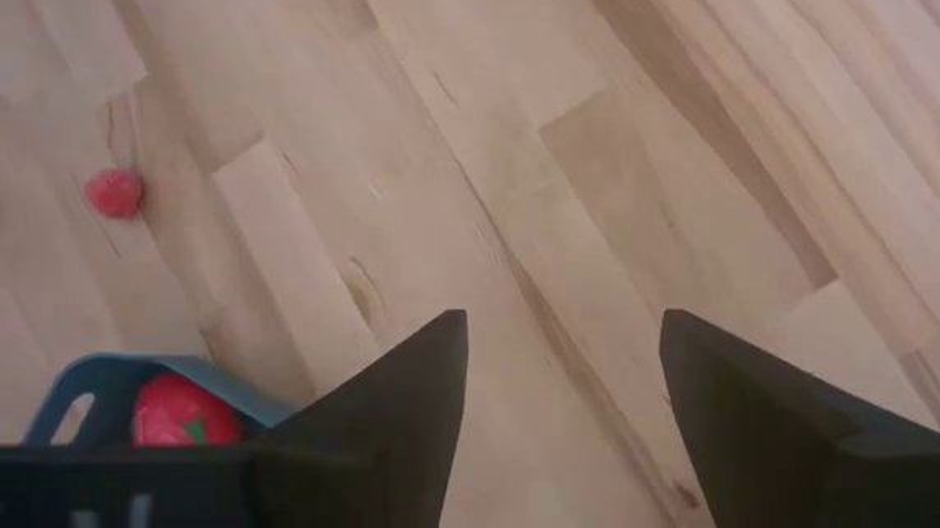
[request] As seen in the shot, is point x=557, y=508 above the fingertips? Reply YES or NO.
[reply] NO
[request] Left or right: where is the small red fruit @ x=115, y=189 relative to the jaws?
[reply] left
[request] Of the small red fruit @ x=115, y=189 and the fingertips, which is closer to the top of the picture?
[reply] the small red fruit @ x=115, y=189
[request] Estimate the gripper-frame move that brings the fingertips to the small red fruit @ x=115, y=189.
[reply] 250 millimetres left, 29 millimetres down, 205 millimetres forward
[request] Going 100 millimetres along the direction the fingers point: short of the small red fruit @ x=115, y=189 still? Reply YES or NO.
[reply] YES
